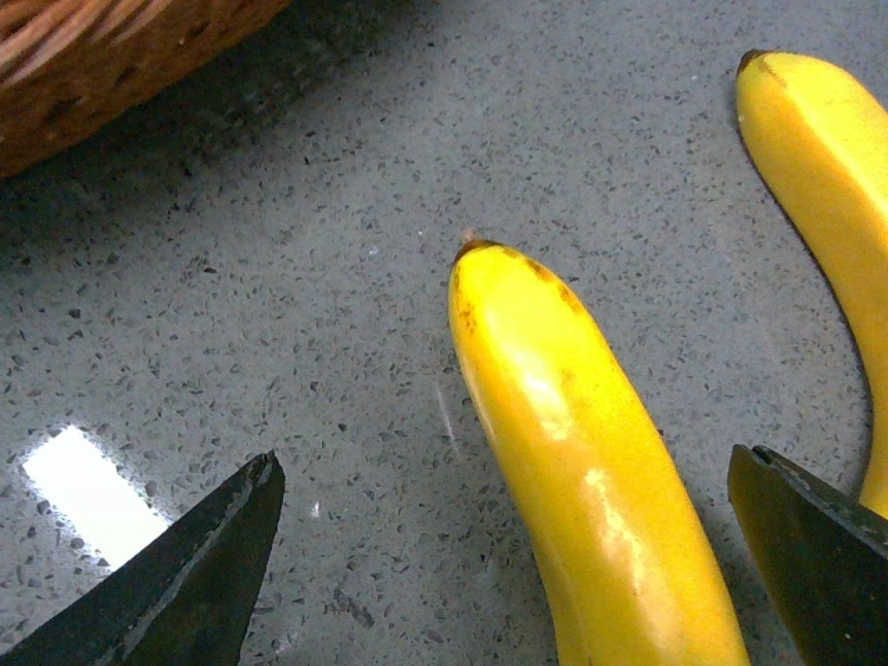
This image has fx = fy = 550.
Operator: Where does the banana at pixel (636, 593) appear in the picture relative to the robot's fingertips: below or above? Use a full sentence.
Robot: The banana at pixel (636, 593) appears below the robot's fingertips in the picture.
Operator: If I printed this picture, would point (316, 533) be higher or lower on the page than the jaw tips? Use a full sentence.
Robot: Point (316, 533) is lower in the picture.
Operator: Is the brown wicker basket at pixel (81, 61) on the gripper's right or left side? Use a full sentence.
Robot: Relative to the gripper, the brown wicker basket at pixel (81, 61) is on the left.
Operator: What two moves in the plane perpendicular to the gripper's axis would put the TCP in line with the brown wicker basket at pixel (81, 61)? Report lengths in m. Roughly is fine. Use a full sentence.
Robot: In the tool frame, pointing the fingers straight at the brown wicker basket at pixel (81, 61) calls for a shift of 0.08 m left and 0.06 m up.
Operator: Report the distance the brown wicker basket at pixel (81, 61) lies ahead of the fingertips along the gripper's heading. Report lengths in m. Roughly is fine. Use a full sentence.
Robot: Projected onto the approach axis, the distance from the fingertips to the brown wicker basket at pixel (81, 61) comes to 0.05 m.
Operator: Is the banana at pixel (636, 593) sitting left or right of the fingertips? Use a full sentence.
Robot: With the gripper as reference, the banana at pixel (636, 593) sits to the right.
